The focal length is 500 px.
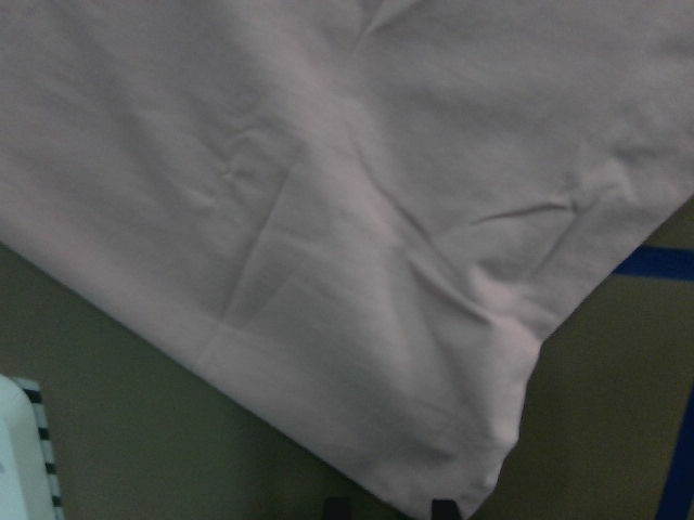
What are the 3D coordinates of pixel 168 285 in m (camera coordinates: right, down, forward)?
(-0.067, 0.010, 0.187)

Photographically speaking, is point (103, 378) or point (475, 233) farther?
point (103, 378)

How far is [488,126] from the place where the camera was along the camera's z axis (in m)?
0.15

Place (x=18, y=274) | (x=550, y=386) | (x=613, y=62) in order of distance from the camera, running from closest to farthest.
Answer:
1. (x=613, y=62)
2. (x=550, y=386)
3. (x=18, y=274)

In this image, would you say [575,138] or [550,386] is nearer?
[575,138]

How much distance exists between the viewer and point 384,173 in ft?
0.52

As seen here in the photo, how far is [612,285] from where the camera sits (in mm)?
155

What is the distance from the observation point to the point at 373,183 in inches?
6.32

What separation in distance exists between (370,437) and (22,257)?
0.15 m

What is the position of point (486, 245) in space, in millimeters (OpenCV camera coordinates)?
(43, -4, 157)

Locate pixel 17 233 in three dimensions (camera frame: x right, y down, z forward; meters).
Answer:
(-0.126, -0.009, 0.190)

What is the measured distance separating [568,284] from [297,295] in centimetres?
8.8

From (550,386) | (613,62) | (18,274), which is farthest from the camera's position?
(18,274)

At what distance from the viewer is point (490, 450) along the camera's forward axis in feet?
0.53

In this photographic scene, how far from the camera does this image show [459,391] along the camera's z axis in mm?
165

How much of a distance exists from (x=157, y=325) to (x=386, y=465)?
0.10m

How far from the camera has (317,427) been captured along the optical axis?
184mm

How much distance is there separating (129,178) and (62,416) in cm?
10.9

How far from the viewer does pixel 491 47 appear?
0.14 m

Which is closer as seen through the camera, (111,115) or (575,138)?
(575,138)

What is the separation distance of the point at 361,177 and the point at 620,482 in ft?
0.45

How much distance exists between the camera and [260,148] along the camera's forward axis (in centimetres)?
16.2

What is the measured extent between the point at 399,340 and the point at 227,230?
2.76 inches
